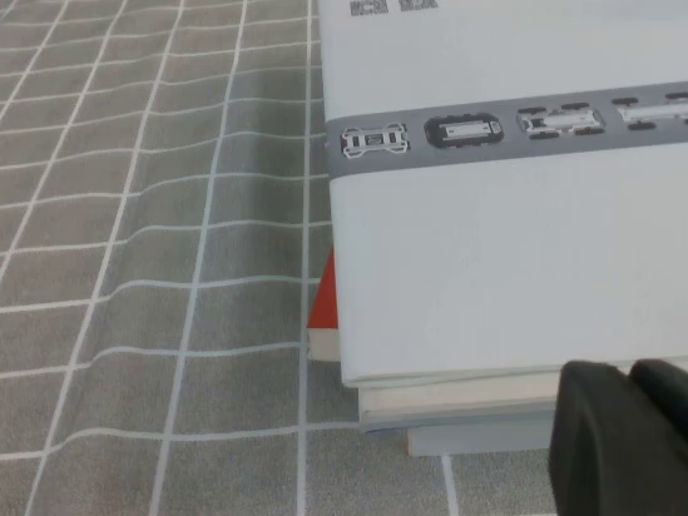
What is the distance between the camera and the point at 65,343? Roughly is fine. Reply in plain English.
The depth is 0.32 meters.
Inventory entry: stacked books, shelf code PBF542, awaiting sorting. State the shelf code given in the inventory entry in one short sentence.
The shelf code is PBF542.
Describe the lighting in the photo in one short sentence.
The lighting is soft and fairly even, without harsh shadows.
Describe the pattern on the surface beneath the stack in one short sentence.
It has a grid of pale lines on a grey background.
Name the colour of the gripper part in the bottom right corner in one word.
Black
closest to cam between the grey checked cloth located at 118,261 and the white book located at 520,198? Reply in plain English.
The white book is closest.
